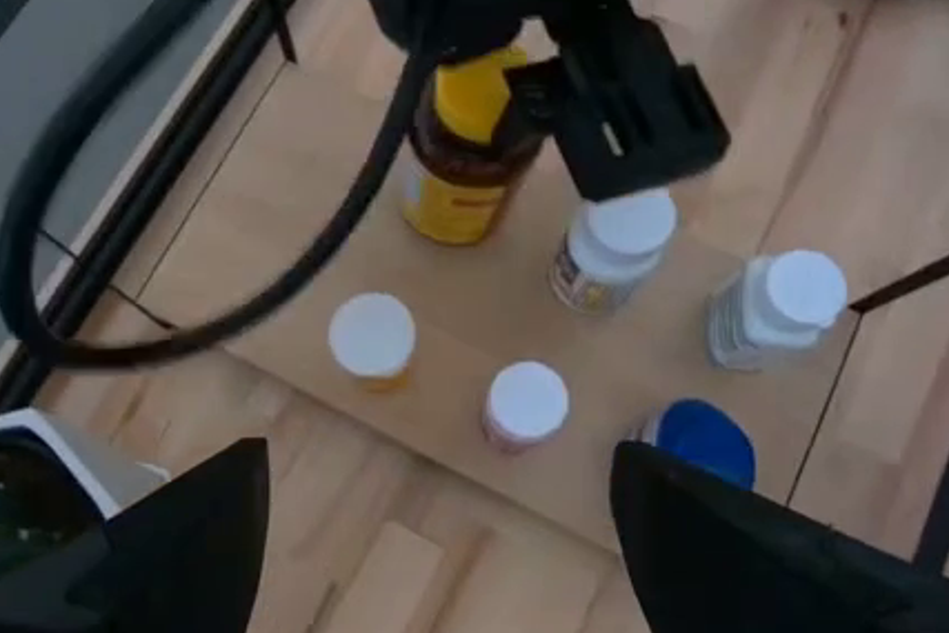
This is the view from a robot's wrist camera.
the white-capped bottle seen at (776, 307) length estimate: 81mm
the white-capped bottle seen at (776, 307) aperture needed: 51mm
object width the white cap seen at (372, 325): 44mm
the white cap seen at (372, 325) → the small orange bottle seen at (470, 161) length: 96mm
